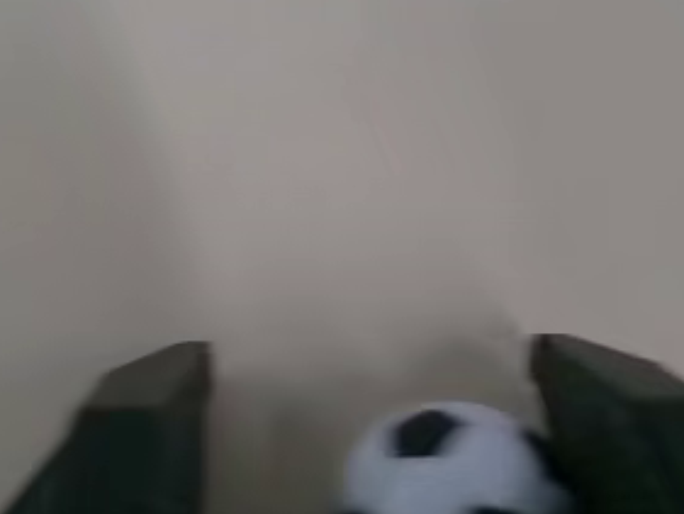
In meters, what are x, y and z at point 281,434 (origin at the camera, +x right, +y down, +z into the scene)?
(-0.007, 0.019, 0.103)

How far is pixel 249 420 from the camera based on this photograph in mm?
104

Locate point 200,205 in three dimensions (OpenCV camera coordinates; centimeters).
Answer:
(-1.7, -0.6, 11.9)

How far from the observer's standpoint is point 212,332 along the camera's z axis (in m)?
0.11

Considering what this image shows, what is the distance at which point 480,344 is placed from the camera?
110mm

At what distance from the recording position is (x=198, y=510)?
85mm

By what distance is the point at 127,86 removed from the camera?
0.421 feet

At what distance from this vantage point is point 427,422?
0.08m

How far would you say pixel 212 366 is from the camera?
0.344ft

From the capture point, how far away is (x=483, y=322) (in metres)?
0.11

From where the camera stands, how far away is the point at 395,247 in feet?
0.38

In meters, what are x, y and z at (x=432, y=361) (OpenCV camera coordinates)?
(0.010, 0.012, 0.110)
